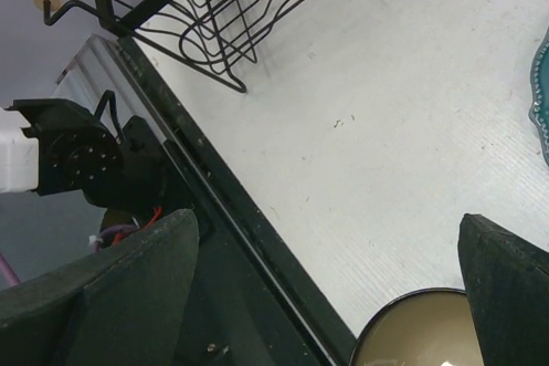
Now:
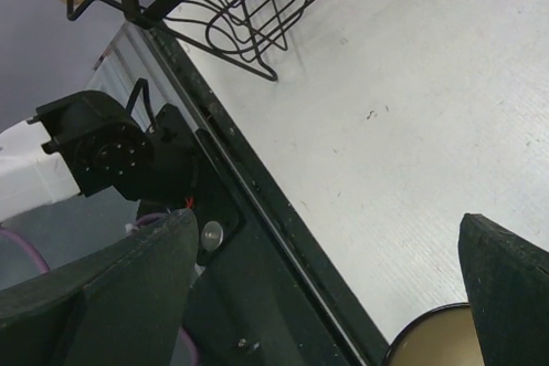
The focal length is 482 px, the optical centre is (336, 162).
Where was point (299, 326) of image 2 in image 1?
[269, 328]
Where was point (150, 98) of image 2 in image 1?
[117, 110]
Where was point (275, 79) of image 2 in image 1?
[244, 90]
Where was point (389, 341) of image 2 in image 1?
[357, 333]
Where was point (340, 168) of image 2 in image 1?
[308, 174]
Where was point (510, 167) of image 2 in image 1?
[468, 169]
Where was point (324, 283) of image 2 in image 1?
[293, 285]
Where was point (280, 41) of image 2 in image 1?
[249, 54]
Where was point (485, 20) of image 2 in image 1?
[442, 36]
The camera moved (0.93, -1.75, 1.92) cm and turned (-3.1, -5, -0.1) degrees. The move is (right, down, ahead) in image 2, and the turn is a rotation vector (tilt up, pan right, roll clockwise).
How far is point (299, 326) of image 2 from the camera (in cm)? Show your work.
Same point in image 1: (269, 328)
Lens distortion: small
Corrected for the turn = (269, 328) rotated by (3.1, 5, 0.1) degrees = (312, 298)
Disparity in y = 298 - 326 = -28 px
Pixels from centre = 298 - 162 = 136 px
Depth = (focal length * move down - pixels from centre * move ahead) / disparity = (482 * (-1.75) - 136 * 1.92) / (-28) = (-843.5 - 261.12) / (-28) = -1104.62 / (-28) = 39.5 cm
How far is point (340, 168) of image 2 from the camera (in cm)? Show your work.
Same point in image 1: (308, 174)
Lens distortion: small
Corrected for the turn = (308, 174) rotated by (3.1, 5, 0.1) degrees = (350, 148)
Disparity in y = 148 - 168 = -20 px
Pixels from centre = 148 - 162 = -14 px
Depth = (focal length * move down - pixels from centre * move ahead) / disparity = (482 * (-1.75) - (-14) * 1.92) / (-20) = (-843.5 - (-26.88)) / (-20) = -816.62 / (-20) = 40.8 cm
